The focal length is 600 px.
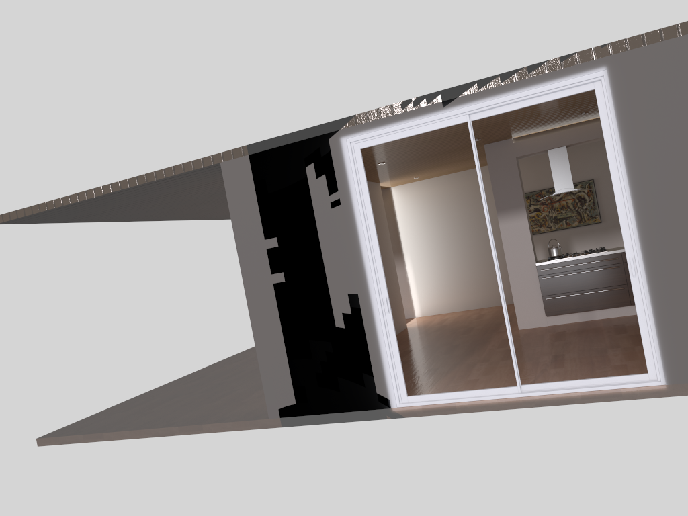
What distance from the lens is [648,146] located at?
4749 millimetres

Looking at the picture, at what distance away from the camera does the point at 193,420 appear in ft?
22.1

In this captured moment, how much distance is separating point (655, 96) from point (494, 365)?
127 inches

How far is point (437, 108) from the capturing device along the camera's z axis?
5.33 m

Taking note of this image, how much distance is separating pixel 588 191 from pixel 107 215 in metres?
8.16

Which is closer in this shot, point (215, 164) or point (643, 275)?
point (643, 275)

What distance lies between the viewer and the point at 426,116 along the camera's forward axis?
5363 millimetres

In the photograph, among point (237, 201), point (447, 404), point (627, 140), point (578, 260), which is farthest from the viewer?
point (578, 260)

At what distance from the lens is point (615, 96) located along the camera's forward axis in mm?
4808

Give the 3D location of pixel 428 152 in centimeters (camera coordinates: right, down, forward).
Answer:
(117, -146, 827)

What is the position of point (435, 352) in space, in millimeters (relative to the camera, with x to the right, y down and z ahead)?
(1240, 1276, 8056)

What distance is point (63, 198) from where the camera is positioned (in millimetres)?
6948

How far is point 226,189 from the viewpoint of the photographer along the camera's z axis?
6.16 metres

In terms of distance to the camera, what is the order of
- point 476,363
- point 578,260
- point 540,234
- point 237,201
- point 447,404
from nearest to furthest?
point 447,404 < point 237,201 < point 476,363 < point 578,260 < point 540,234

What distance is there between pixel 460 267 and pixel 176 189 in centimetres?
630

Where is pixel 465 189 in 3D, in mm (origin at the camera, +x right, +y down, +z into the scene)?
(2361, -1328, 11602)

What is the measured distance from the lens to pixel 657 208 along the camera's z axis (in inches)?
187

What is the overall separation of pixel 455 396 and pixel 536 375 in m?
0.95

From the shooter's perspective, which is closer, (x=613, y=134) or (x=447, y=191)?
(x=613, y=134)

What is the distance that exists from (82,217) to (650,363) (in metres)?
7.06

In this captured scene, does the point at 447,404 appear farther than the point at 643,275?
Yes

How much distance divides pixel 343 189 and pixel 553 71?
2.10 m

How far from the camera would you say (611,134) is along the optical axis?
487cm
